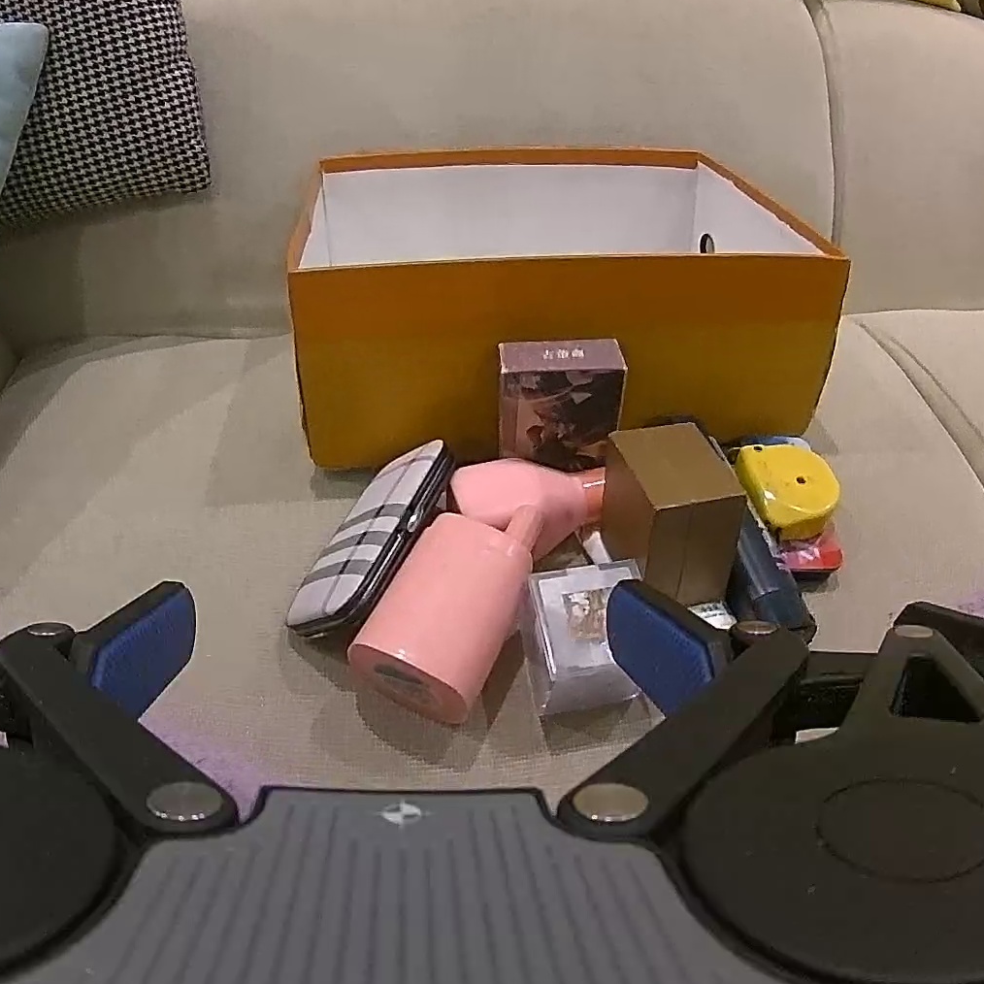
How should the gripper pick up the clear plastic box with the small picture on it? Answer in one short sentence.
Grip it gently by two opposite sides so the thin plastic doesn't get crushed.
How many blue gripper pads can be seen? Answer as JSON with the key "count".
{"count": 2}
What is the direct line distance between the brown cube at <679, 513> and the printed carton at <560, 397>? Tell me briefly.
Close to 7.8 centimeters.
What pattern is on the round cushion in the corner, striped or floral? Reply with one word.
Houndstooth
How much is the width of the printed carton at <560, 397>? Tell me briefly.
Somewhere near 5.6 centimeters.
